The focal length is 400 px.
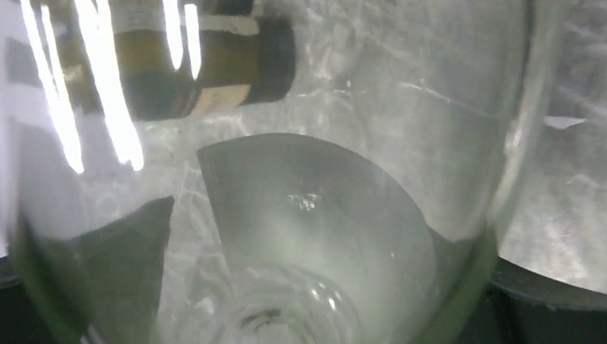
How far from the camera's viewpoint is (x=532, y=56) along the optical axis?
0.756ft

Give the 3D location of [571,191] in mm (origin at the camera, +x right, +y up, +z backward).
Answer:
(150, -11, -230)

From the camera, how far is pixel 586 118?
21.9 cm

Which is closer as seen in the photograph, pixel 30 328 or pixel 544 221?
pixel 30 328

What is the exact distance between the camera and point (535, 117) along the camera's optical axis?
0.235m

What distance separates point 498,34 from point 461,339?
0.208 m

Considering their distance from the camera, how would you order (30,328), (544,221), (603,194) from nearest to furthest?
(30,328) → (603,194) → (544,221)

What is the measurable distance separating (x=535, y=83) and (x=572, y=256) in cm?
10.2

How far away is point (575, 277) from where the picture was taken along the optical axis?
236mm

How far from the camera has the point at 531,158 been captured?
0.791ft

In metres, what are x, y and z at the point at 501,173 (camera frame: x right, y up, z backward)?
(0.121, -0.001, -0.250)

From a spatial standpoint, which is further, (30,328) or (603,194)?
(603,194)

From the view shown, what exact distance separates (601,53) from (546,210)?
9.0 centimetres

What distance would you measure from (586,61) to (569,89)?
16 mm

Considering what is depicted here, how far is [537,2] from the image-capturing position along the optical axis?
0.731ft

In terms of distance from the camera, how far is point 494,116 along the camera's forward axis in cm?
24.9

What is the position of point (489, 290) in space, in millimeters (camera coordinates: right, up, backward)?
(35, -23, -78)

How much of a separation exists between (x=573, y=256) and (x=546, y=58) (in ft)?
0.374

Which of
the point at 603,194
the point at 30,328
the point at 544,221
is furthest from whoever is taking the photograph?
the point at 544,221

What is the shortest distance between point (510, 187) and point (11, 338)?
25.6cm

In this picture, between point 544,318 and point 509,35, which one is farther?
point 509,35

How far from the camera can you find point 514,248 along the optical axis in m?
0.256

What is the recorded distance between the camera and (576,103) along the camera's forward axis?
221 mm
